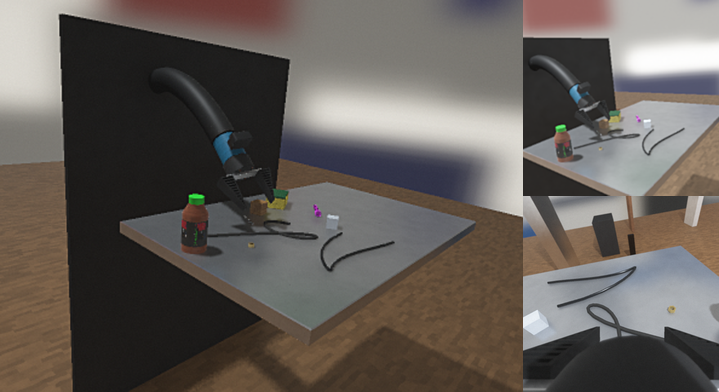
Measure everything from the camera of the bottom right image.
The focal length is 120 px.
Comparing the point at (555, 245) and the block seen at (535, 322), the smaller distance from the camera belongs to the block seen at (535, 322).
In this image, the depth of the nut seen at (673, 307) is roughly 23 centimetres.
In this photo, of the point at (551, 209) and the point at (524, 212), the one closer to the camera is the point at (524, 212).
The point at (540, 283) appears at a camera distance of 39 centimetres.
The distance from the camera to the point at (665, 286) is 28 centimetres.
The estimated depth of the point at (542, 197) from the camera is 141 centimetres.
Measured from the camera, the point at (554, 216) is 158 centimetres away.
